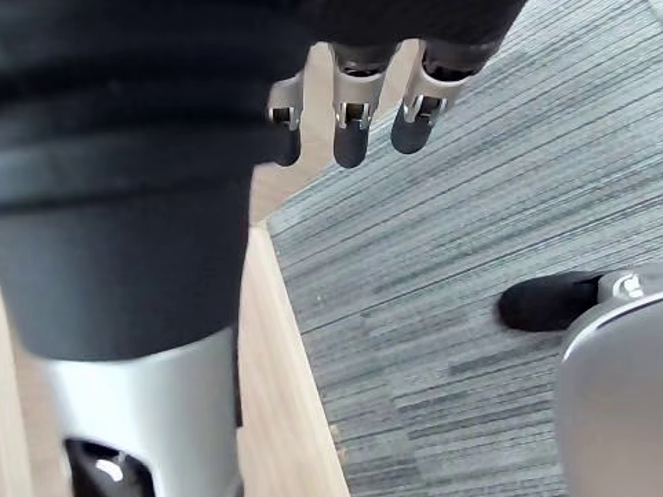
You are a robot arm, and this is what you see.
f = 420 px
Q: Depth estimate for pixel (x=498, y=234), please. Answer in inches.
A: about 23.6 inches
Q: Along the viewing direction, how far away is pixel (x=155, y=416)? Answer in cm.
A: about 5.9 centimeters
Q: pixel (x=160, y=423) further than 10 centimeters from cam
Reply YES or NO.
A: NO
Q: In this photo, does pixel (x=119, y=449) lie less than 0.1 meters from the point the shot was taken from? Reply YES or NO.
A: YES
